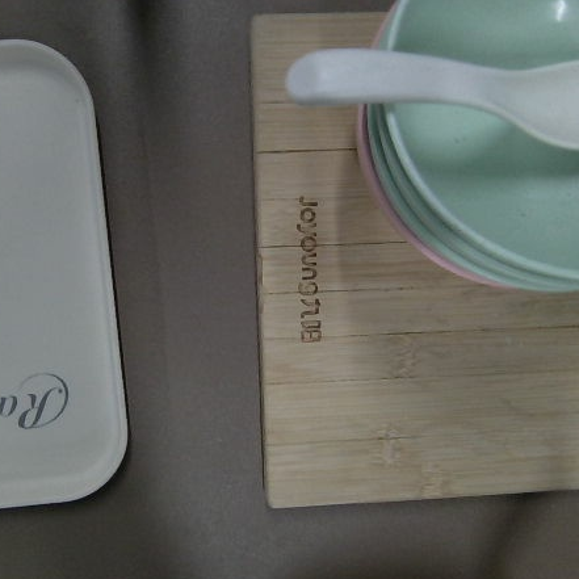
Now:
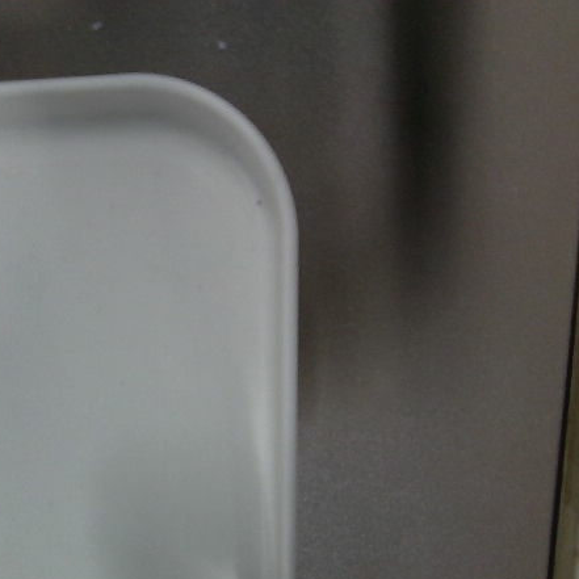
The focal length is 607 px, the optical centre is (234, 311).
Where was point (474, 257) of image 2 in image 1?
[185, 96]
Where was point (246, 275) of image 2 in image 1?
[37, 107]
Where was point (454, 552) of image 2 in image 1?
[192, 297]
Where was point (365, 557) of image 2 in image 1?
[133, 304]
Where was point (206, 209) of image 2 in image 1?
[10, 66]
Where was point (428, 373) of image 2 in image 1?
[163, 173]
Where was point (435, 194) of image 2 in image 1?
[156, 56]
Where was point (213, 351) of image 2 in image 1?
[17, 157]
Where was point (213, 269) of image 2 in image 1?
[15, 104]
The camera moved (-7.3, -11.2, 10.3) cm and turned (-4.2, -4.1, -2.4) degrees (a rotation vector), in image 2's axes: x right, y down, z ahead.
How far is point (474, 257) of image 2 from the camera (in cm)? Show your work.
Same point in image 1: (185, 96)
Lens distortion: small
With the camera's turn undone = (185, 96) rotated by (4.2, 4.1, 2.4) degrees = (238, 44)
Shift in x = 238 - 474 = -236 px
Pixels from centre = 238 - 234 = 4 px
Depth = (focal length * move right - pixels from centre * move ahead) / shift = (607 * (-7.3) - 4 * 10.3) / (-236) = (-4431.1 - 41.2) / (-236) = -4472.3 / (-236) = 19.0 cm
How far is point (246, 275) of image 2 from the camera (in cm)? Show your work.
Same point in image 1: (37, 107)
Lens distortion: small
With the camera's turn undone = (37, 107) rotated by (4.2, 4.1, 2.4) degrees = (89, 54)
Shift in y = 54 - 275 = -221 px
Pixels from centre = 54 - 311 = -257 px
Depth = (focal length * move down - pixels from centre * move ahead) / shift = (607 * (-11.2) - (-257) * 10.3) / (-221) = (-6798.4 - (-2647.1)) / (-221) = -4151.3 / (-221) = 18.8 cm
